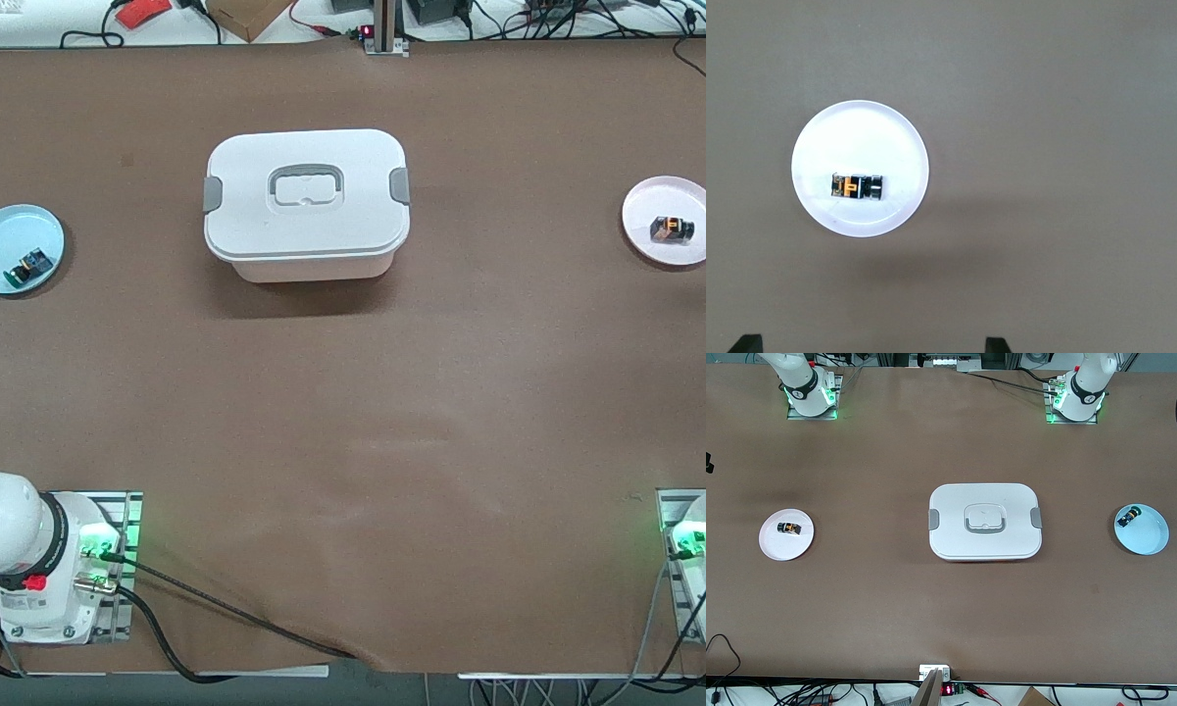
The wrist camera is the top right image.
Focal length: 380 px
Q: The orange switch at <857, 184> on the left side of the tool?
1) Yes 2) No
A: 1
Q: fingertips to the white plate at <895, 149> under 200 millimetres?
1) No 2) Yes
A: 1
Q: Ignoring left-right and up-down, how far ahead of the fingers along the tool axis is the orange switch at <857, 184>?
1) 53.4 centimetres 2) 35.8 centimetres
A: 2
